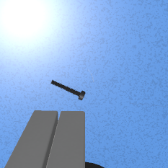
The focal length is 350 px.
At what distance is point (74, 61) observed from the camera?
204 mm

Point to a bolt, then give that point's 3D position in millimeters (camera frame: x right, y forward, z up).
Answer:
[69,89], at (-8, 208, -3)

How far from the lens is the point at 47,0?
0.19 m

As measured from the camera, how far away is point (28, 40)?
20.2 cm

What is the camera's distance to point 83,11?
19.3cm

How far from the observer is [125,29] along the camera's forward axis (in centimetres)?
19.5

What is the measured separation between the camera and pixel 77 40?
199 millimetres
